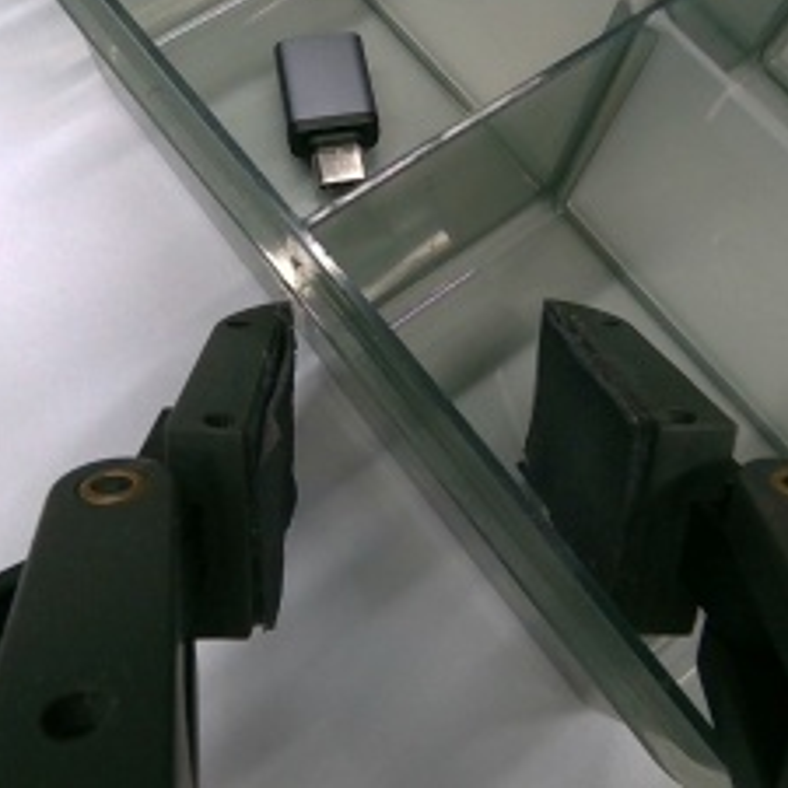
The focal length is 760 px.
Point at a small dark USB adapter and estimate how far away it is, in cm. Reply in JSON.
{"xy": [320, 61], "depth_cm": 12.1}
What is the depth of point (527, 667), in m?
0.101
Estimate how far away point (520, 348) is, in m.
0.115
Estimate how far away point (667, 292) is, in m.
0.113
